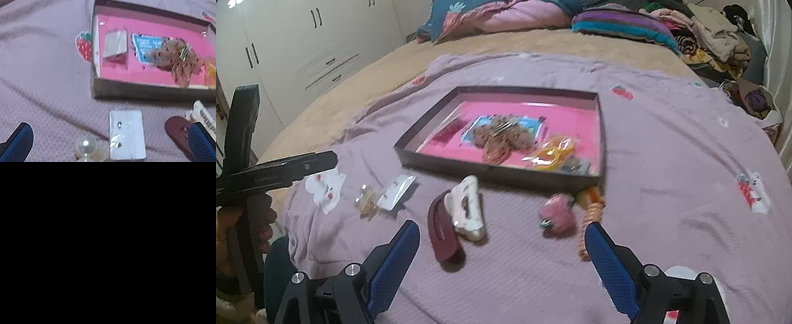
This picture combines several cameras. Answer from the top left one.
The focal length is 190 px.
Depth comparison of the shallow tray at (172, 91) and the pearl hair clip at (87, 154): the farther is the shallow tray.
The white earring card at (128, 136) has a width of 41 mm.
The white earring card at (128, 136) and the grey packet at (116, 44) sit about 156 mm from each other.
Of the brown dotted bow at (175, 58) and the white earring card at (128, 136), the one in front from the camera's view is the white earring card.
